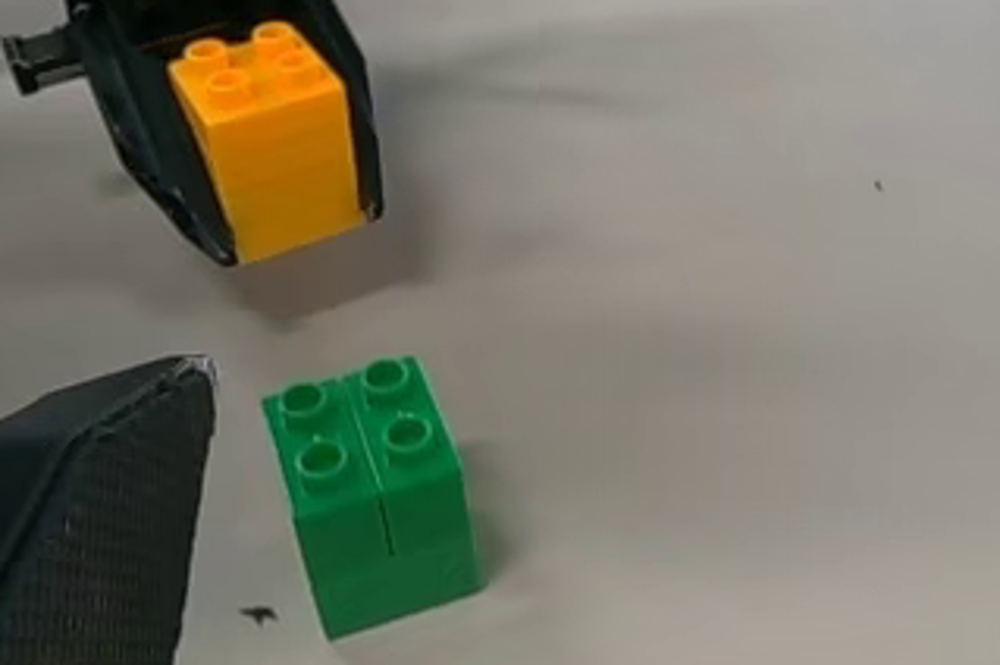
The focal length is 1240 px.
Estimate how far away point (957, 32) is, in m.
0.388
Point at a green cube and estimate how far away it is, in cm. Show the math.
Position in the image: (409, 446)
Endpoints: (388, 358), (435, 543)
Apparent size = √((435 - 388)² + (543 - 358)²) = 191 px
True size ≈ 3.6 cm
Distance = focal length · true size / apparent size = 1240 · 3.6 / 191 = 23.4 cm
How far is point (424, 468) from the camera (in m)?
0.217
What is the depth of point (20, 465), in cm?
7.4
